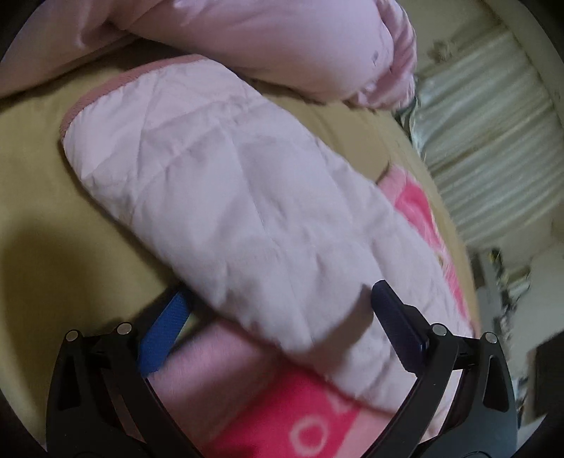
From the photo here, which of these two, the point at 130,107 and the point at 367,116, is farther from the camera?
the point at 367,116

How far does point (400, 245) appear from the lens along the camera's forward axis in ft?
0.52

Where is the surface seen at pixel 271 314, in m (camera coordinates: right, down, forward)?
(-0.004, 0.039, 0.090)

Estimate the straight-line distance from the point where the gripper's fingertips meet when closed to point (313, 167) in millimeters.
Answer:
75

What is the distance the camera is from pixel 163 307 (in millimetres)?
80

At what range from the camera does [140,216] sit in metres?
0.08

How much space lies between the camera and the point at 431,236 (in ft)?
1.13

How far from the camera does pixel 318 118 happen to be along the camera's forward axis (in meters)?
0.30

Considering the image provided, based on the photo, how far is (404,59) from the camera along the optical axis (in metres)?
0.32

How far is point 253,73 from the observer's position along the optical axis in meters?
0.21

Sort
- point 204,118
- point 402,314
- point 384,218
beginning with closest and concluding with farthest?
point 402,314 < point 204,118 < point 384,218

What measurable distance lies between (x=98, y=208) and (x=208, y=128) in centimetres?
7.3

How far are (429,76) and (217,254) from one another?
259.1cm

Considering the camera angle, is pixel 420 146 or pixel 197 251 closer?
pixel 197 251

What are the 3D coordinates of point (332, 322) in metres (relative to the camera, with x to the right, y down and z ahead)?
(0.026, 0.050, 0.101)

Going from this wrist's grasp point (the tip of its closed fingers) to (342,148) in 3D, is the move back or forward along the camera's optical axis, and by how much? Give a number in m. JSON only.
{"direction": "forward", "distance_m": 0.172}

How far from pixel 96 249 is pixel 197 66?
0.15 metres

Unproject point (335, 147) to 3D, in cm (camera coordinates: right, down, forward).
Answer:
(7.6, -11.0, 28.9)

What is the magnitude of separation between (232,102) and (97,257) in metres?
0.12

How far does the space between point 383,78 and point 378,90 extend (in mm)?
36

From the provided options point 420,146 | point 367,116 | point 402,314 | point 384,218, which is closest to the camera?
point 402,314

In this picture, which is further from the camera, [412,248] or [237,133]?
[412,248]

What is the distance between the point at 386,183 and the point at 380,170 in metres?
0.07

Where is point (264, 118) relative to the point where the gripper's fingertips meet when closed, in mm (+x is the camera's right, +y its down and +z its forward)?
(-12, -106, 5)

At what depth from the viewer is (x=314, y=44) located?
16.6 cm

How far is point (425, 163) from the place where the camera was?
74.42 inches

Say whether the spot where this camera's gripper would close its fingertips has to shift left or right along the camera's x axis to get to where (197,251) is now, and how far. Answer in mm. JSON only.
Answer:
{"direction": "left", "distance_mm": 34}
